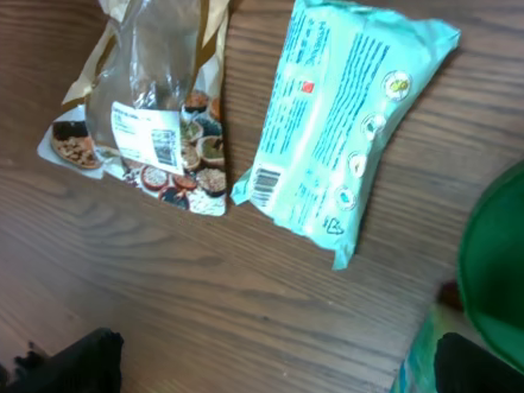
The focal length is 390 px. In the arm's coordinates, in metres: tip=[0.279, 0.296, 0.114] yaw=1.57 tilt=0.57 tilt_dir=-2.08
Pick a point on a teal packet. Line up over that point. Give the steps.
Teal packet: at (364, 56)
Spot straight below the gripper: (403, 243)
Offset right in the image ≈ -0.015 m
Offset up in the image ≈ 0.089 m
Image right, in the arm's axes = (cos(yaw), sin(yaw)) = (cos(1.57), sin(1.57)) = (0.001, 1.000)
Image up, in the arm's axes = (-sin(yaw), cos(yaw)) = (-1.000, 0.001)
Move = offset right × image right + offset up × image up = -0.015 × (0.001, 1.000) + 0.089 × (-1.000, 0.001) = (-0.089, -0.015) m
Target = tip + move = (0.279, 0.296) + (-0.089, -0.015) = (0.190, 0.281) m
Length of the move = √((-0.089)² + (-0.015)²) = 0.090 m
Already lined up (within 0.02 m)? 0.090 ≥ 0.02, so no
